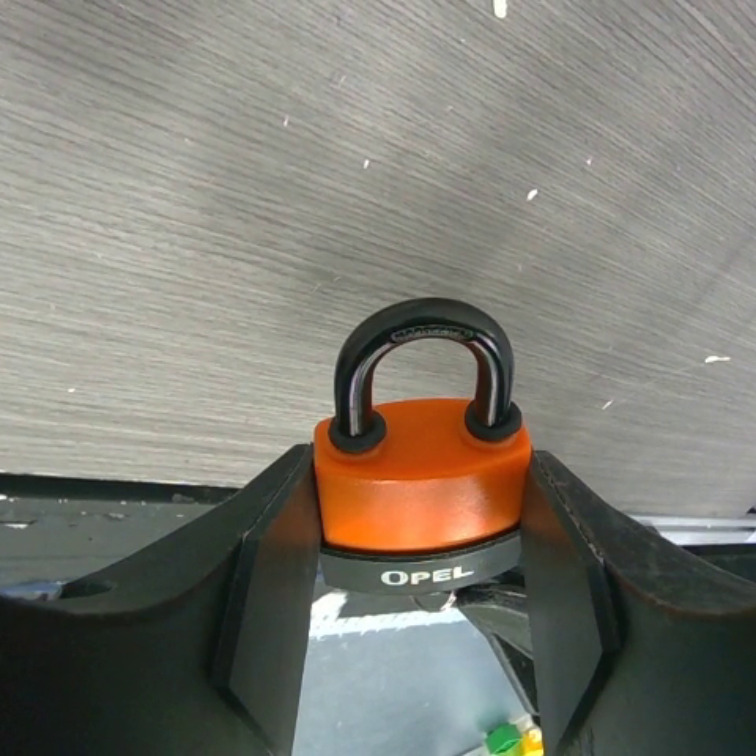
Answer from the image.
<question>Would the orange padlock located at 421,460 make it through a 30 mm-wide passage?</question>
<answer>no</answer>
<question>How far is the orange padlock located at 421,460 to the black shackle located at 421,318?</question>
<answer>32 mm</answer>
